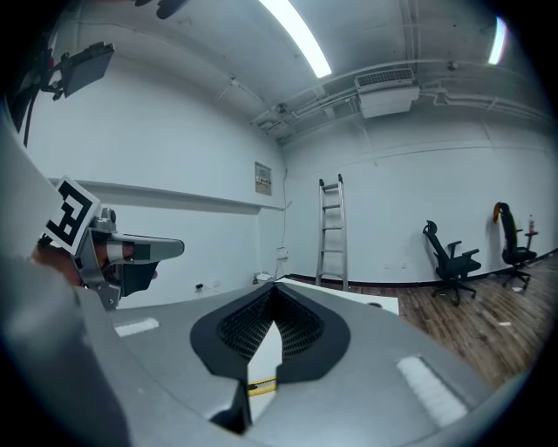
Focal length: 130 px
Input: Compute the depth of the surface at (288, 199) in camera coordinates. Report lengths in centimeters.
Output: 271.8 cm.
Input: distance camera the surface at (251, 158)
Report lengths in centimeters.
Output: 209.1 cm.
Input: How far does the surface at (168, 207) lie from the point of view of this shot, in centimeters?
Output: 121.8 cm.
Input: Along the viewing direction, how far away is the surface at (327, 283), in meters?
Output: 2.111 m.
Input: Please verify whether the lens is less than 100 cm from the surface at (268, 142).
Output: No.
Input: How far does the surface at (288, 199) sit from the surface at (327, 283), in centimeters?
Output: 178.5 cm.
